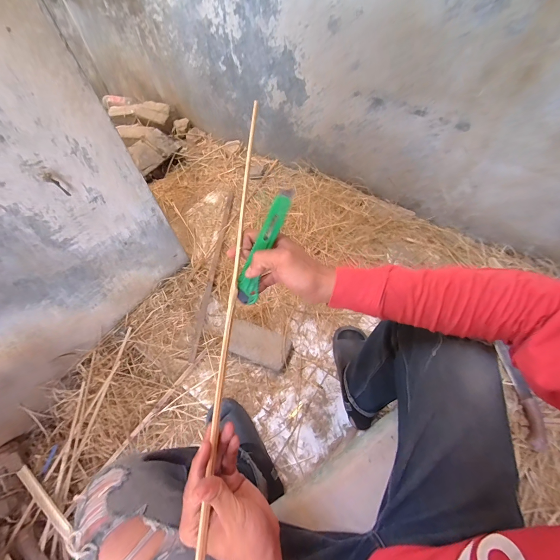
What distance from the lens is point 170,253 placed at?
3.330ft

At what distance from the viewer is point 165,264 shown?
1.020 m

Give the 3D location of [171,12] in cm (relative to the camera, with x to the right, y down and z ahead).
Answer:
(-45.4, -111.5, 116.8)

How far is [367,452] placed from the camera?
0.539 meters

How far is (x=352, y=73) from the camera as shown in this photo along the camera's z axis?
95.0 centimetres

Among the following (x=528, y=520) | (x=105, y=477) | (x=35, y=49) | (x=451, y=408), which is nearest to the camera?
(x=105, y=477)

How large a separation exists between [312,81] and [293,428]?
47.75 inches

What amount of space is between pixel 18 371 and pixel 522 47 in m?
1.557

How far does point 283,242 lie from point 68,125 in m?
0.572

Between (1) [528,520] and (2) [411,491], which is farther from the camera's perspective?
(1) [528,520]

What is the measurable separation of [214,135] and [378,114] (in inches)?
36.22

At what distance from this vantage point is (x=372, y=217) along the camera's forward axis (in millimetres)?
1174

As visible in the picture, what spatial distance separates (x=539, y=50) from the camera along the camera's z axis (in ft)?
2.277

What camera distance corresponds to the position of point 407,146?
101.1 cm

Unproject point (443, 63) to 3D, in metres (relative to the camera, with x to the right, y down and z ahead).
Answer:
(0.470, -0.623, 0.808)

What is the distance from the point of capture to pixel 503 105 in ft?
2.591

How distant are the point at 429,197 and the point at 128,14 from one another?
158.7 cm

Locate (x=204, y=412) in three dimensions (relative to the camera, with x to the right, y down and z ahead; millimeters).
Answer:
(-232, 406, 859)

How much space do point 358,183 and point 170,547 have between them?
4.113ft

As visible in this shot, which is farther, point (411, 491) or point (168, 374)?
point (168, 374)

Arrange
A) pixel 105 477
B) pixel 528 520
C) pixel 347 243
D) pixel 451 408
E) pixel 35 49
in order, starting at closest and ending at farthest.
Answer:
pixel 105 477
pixel 451 408
pixel 35 49
pixel 528 520
pixel 347 243

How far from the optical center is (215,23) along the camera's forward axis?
1.094 meters
